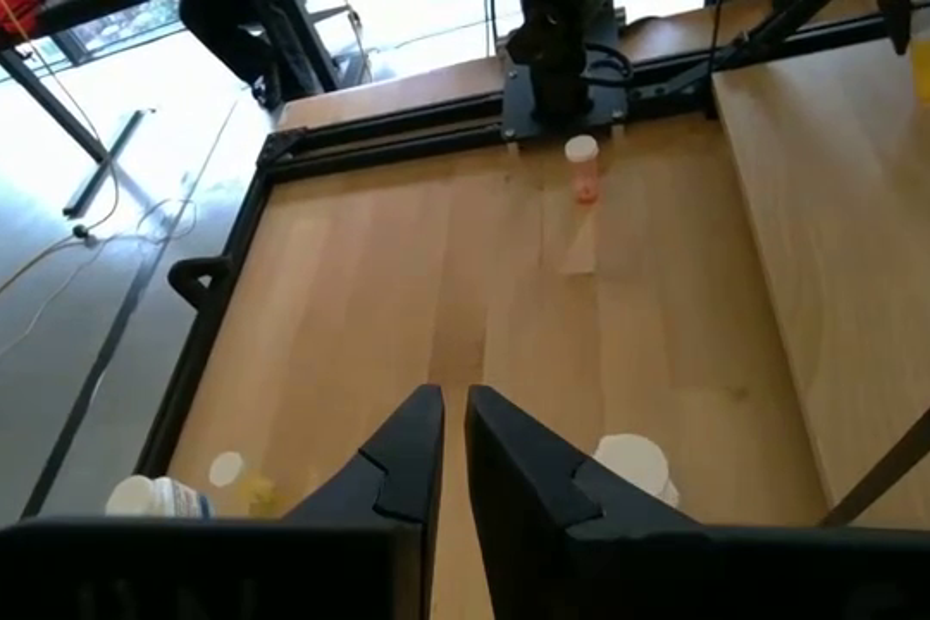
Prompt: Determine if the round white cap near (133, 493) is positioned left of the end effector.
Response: Yes

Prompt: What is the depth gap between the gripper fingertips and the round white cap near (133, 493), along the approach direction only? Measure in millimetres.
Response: Along where the gripper points, the separation between its tips and the round white cap near (133, 493) is 246 mm.

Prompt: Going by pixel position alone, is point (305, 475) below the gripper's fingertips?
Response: Yes.

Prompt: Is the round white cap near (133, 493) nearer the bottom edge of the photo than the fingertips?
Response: Yes.

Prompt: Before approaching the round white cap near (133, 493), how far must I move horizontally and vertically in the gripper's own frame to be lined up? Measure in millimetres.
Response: In the gripper's frame, pointing the fingers straight at the round white cap near (133, 493) calls for a shift of 213 mm left and 212 mm down.

